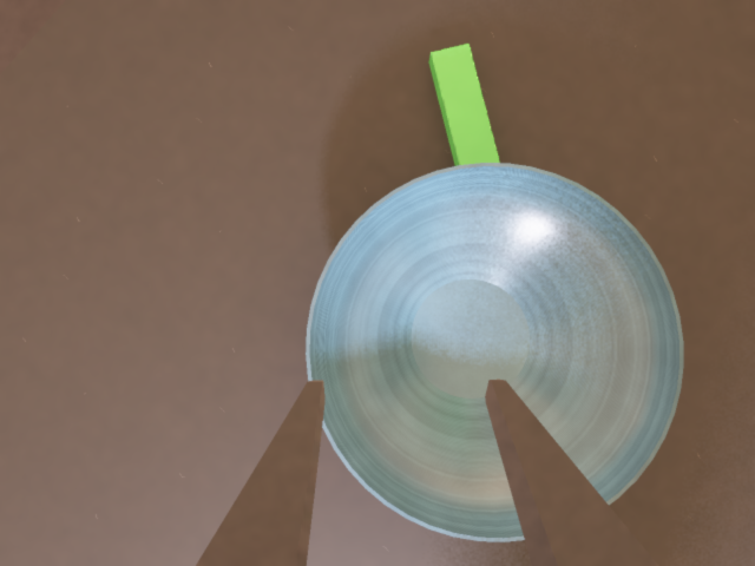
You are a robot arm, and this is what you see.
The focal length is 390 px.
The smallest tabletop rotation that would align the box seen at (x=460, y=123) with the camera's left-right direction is 77°.
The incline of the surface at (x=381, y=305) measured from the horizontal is 33°.
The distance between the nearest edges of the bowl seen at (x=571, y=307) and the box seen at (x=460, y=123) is 3.5 cm.
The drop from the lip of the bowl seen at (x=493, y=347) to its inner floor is 6.8 cm.
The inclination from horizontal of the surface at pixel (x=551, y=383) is 32°.
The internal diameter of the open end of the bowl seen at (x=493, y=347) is 24.4 cm.
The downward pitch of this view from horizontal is 87°.
